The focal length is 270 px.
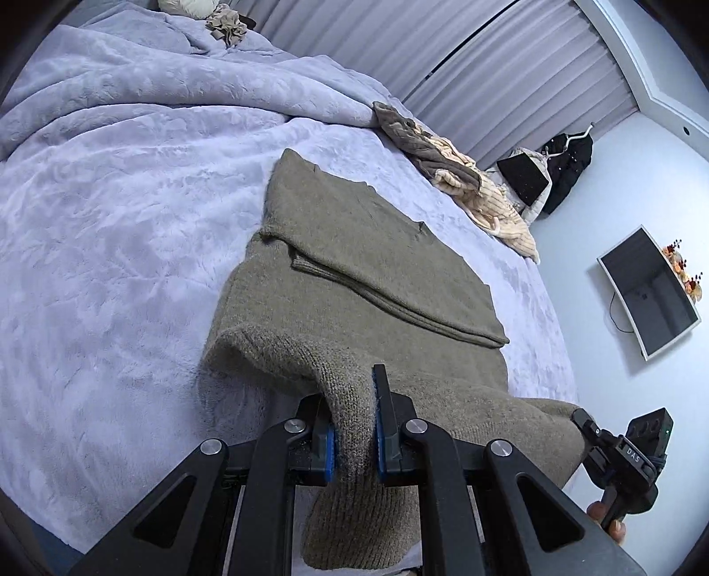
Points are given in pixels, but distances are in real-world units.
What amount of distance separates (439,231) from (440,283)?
17.8 centimetres

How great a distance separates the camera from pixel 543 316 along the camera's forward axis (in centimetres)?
69.8

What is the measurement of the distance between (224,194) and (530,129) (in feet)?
7.411

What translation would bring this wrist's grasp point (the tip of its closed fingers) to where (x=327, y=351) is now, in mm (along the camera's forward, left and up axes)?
(-23, 11, 16)

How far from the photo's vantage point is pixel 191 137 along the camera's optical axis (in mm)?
273

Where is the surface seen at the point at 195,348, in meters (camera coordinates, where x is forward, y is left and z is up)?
(0.168, 0.114, -0.032)

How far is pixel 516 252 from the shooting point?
90.8cm

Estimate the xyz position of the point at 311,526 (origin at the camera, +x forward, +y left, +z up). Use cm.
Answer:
(7.9, 1.8, -8.7)

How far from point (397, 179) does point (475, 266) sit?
0.842 feet

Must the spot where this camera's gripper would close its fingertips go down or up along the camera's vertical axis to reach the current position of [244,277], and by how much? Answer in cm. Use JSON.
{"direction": "up", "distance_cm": 5.7}

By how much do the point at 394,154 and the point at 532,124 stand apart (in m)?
1.719

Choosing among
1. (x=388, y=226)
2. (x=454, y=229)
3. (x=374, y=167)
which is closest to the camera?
(x=388, y=226)

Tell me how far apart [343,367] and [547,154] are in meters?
2.410

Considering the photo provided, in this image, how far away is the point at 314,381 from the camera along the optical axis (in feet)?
0.323

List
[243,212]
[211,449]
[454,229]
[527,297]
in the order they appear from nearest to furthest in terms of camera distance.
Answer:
1. [211,449]
2. [243,212]
3. [454,229]
4. [527,297]

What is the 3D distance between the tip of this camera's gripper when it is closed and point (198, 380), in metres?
0.113

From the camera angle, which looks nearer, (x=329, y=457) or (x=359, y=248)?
(x=329, y=457)

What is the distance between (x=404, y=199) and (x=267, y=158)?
28.8 centimetres

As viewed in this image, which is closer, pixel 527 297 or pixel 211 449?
pixel 211 449

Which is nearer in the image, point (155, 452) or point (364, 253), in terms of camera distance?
point (155, 452)

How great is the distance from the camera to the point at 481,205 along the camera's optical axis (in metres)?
0.740

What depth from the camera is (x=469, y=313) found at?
42.6 cm

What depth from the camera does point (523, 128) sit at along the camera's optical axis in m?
1.476

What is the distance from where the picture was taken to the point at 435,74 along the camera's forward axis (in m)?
1.275

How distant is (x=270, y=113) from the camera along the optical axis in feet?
1.340

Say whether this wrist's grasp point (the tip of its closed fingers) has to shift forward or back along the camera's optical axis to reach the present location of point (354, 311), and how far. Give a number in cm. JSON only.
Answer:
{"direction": "forward", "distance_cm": 15.3}

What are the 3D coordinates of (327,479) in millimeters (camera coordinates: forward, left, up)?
(66, 8, -50)
